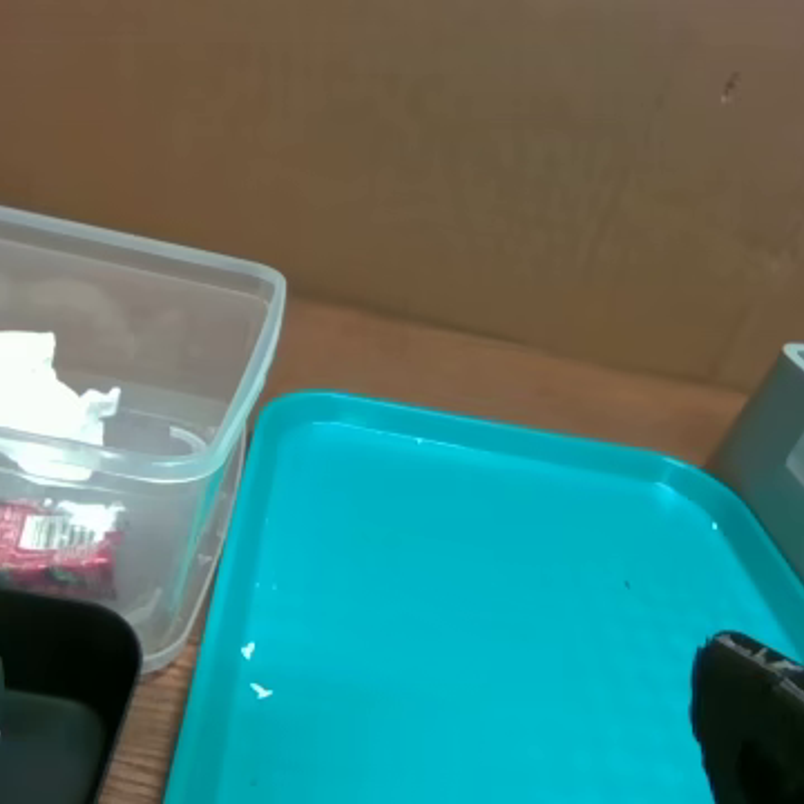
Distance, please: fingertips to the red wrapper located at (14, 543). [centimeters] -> 18.7 cm.
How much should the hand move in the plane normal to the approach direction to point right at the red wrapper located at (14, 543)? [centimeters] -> Left by 11.4 cm, down by 7.7 cm.
